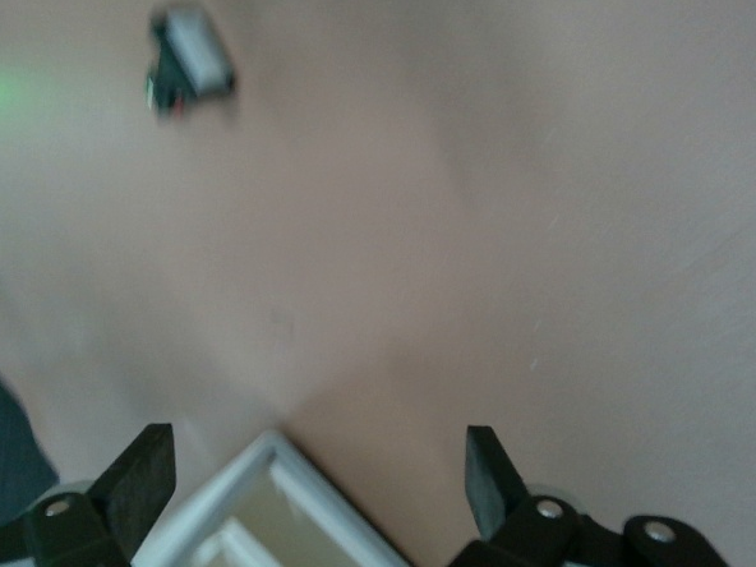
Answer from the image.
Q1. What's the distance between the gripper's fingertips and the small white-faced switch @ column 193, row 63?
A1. About 8.8 inches straight-line.

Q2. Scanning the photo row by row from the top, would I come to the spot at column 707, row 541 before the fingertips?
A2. No.

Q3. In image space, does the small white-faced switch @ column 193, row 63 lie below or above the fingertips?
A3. In the photo, the small white-faced switch @ column 193, row 63 is above the fingertips.

